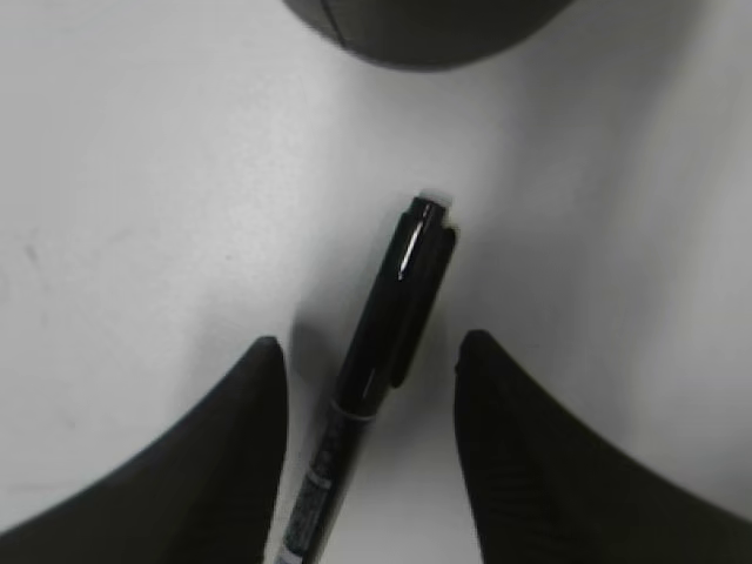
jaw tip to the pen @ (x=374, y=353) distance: 0.7 centimetres
